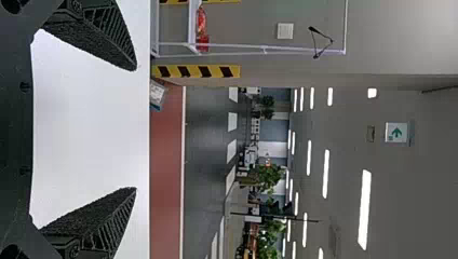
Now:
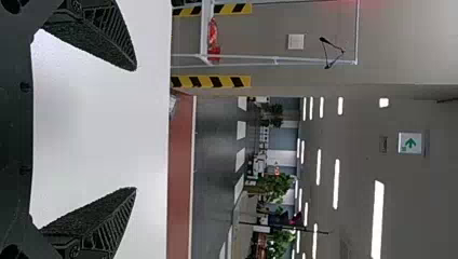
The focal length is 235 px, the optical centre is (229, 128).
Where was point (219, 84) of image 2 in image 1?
[208, 74]
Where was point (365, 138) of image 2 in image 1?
[354, 129]
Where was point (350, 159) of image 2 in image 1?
[339, 149]
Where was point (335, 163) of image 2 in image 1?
[324, 154]
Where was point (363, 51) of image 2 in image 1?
[352, 40]
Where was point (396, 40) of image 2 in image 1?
[384, 30]
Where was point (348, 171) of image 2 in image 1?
[337, 161]
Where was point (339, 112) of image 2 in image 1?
[329, 103]
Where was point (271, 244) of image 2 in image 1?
[263, 233]
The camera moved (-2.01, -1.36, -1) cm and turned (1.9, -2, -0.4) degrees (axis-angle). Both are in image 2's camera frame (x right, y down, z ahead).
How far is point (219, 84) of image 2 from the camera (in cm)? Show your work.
In image 1: (208, 74)
Lens distortion: small
With the camera's turn undone = (208, 74) rotated by (-1.9, 2, 0.4) degrees = (217, 82)
Shift in x = 217 − 219 = -2 px, too small to triangulate
Estimated depth ≈ 205.4 cm
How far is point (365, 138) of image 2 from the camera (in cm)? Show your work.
In image 1: (354, 129)
Lens distortion: small
With the camera's turn undone = (354, 129) rotated by (-1.9, 2, 0.4) degrees = (365, 138)
Shift in x = 365 − 365 = 0 px, too small to triangulate
Estimated depth ≈ 426.5 cm
